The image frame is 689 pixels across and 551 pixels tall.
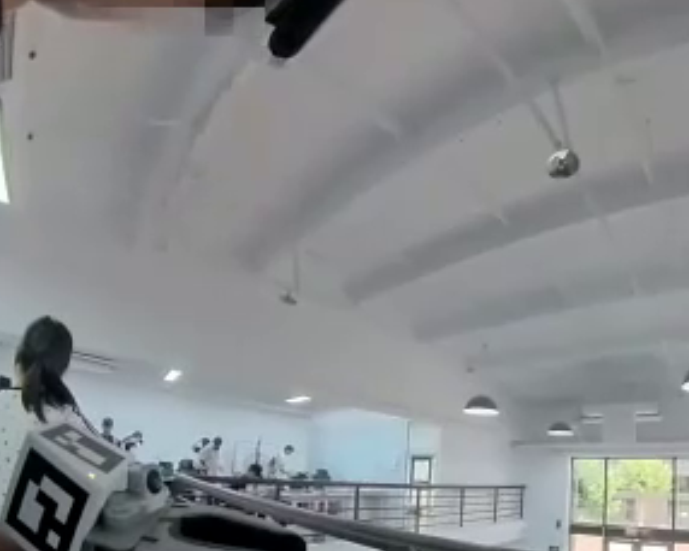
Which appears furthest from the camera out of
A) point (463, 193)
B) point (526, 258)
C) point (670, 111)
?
point (526, 258)

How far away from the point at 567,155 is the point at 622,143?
1.153 m

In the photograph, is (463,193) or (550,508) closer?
(463,193)

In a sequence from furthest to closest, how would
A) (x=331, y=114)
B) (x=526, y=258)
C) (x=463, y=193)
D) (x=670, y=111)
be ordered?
1. (x=526, y=258)
2. (x=463, y=193)
3. (x=331, y=114)
4. (x=670, y=111)

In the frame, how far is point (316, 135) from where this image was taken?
3.116 m

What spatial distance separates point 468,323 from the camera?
16.506 ft

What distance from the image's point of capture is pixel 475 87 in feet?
7.927

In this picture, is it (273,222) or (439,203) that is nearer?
(439,203)

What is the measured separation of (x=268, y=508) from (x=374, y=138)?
2627 mm

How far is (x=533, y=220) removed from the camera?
3323mm

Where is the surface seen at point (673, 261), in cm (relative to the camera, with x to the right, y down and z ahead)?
(336.1, -46.8, 299.2)

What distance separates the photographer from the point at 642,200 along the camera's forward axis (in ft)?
8.373

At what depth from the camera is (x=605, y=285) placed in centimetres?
367.7

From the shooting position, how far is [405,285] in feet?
16.080

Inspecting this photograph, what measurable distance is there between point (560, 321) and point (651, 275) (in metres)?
1.454

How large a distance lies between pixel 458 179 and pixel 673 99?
1.794m

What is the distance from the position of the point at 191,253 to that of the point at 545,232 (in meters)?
4.022

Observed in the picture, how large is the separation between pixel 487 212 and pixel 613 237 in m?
1.279

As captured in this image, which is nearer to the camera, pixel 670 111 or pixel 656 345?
pixel 670 111

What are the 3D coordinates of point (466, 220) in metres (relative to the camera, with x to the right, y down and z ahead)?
(1.165, -0.600, 3.707)

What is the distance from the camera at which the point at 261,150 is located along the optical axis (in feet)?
10.897

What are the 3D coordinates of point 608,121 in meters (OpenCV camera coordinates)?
(1.699, -1.266, 2.261)

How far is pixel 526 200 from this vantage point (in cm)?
322.7
